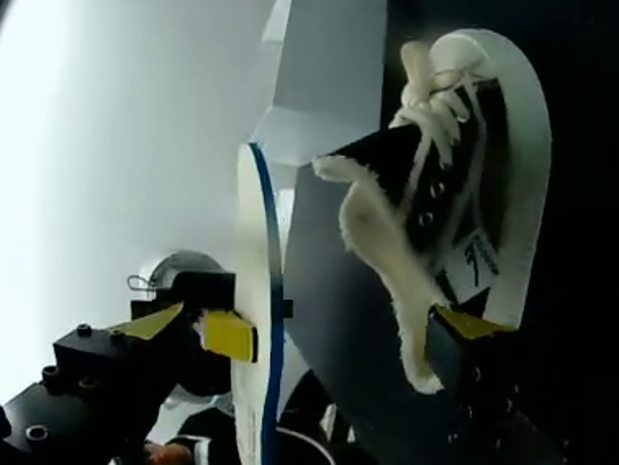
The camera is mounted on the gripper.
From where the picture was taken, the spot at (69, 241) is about 1.33 m away.
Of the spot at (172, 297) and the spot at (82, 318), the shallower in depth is the spot at (172, 297).
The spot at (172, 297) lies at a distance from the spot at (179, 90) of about 1.49 m.
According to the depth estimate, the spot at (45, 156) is 1.29 m from the camera.
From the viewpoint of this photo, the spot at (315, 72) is 0.39 m away.
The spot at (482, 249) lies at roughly 0.18 m from the camera.
